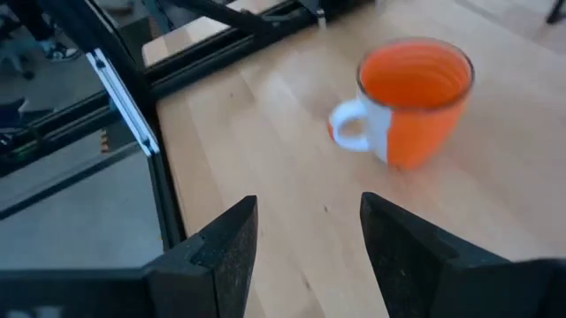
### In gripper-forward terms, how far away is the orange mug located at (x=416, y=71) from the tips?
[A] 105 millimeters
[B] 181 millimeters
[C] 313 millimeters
[B] 181 millimeters

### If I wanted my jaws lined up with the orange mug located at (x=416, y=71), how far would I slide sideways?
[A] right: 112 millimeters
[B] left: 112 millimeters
[A] right: 112 millimeters

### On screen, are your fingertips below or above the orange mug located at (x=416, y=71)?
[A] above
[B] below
[B] below

